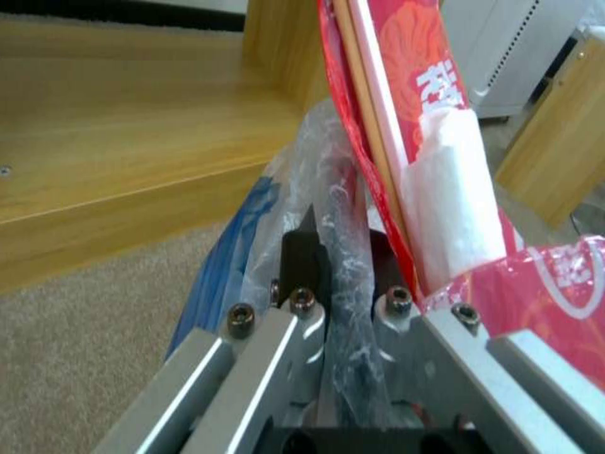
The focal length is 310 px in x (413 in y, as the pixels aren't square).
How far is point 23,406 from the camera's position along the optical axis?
13.34 inches

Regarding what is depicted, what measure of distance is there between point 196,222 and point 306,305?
1.622ft

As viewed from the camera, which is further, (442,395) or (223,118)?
(223,118)

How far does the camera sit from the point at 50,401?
1.143 ft

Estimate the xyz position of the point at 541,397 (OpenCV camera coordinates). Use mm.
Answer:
(54, 28, 68)

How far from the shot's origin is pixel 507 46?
114.2 cm

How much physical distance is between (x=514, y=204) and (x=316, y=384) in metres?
1.245

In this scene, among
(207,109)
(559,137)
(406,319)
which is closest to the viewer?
(406,319)

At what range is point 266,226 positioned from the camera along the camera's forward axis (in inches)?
6.16

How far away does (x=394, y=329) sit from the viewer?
0.093 meters

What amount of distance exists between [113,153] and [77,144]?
4.9 centimetres

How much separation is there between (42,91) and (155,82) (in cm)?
18.3

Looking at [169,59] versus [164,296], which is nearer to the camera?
[164,296]

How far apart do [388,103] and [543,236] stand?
1185mm

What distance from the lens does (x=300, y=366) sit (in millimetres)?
90

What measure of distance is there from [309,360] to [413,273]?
5.5cm

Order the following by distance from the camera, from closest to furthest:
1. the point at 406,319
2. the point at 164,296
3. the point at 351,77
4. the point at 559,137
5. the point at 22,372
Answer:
1. the point at 406,319
2. the point at 351,77
3. the point at 22,372
4. the point at 164,296
5. the point at 559,137

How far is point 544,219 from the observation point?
41.95 inches

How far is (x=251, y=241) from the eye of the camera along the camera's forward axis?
0.513 ft

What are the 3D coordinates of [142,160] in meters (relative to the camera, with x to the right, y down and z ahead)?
(-0.247, -0.081, 0.476)

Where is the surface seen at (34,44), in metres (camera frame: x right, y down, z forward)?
(-0.477, -0.250, 0.546)

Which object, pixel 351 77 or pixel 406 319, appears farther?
pixel 351 77

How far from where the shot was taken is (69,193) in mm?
397
